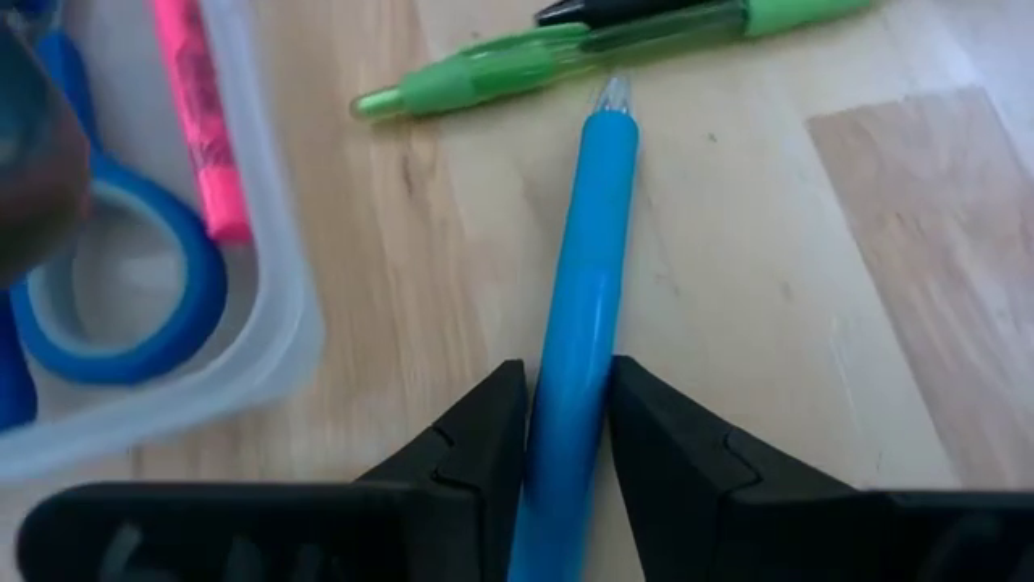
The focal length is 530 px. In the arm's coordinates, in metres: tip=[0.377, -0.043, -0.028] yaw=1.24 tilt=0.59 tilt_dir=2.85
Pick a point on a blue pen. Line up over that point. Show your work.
Blue pen: at (575, 350)
Going straight down, the gripper lands at: (569, 388)
Error right in the image ≈ 0.000 m
Error up in the image ≈ 0.005 m
Image right, in the arm's axes = (cos(yaw), sin(yaw)) = (cos(1.24), sin(1.24)) = (0.325, 0.946)
Image up, in the arm's axes = (-sin(yaw), cos(yaw)) = (-0.946, 0.325)
Move = error right × image right + error up × image up = 0.000 × (0.325, 0.946) + 0.005 × (-0.946, 0.325) = (-0.005, 0.002) m
New position = tip + move = (0.377, -0.043) + (-0.005, 0.002) = (0.372, -0.041) m
Length of the move = √((-0.005)² + 0.002²) = 0.005 m
Lined up already (within 0.02 m)? 0.005 < 0.02, so yes
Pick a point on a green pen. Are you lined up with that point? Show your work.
Green pen: at (533, 60)
Going straight down, the gripper lands at: (569, 388)
Error right in the image ≈ -0.007 m
Error up in the image ≈ 0.069 m
Image right, in the arm's axes = (cos(yaw), sin(yaw)) = (cos(1.24), sin(1.24)) = (0.325, 0.946)
Image up, in the arm's axes = (-sin(yaw), cos(yaw)) = (-0.946, 0.325)
Move = error right × image right + error up × image up = -0.007 × (0.325, 0.946) + 0.069 × (-0.946, 0.325) = (-0.068, 0.016) m
New position = tip + move = (0.377, -0.043) + (-0.068, 0.016) = (0.309, -0.027) m
Length of the move = √((-0.068)² + 0.016²) = 0.070 m
Lined up (within 0.02 m)? 0.070 ≥ 0.02, so no
